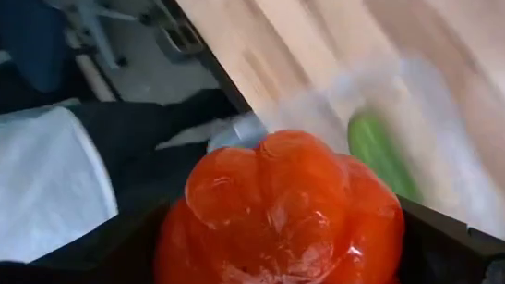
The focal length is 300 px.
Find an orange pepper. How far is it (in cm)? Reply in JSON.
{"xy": [280, 242], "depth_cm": 7.3}
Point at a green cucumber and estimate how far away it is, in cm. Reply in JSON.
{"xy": [372, 148], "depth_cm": 31.5}
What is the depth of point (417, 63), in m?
0.278
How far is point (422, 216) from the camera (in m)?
0.083
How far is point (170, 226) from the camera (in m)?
0.085
